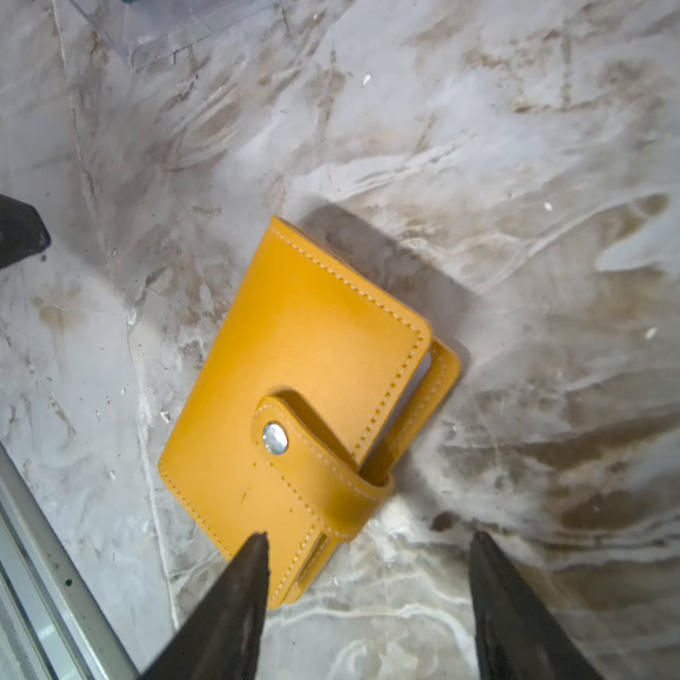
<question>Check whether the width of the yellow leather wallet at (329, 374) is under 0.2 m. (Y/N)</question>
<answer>Y.</answer>
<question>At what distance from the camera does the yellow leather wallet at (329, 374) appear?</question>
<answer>11.2 cm.</answer>
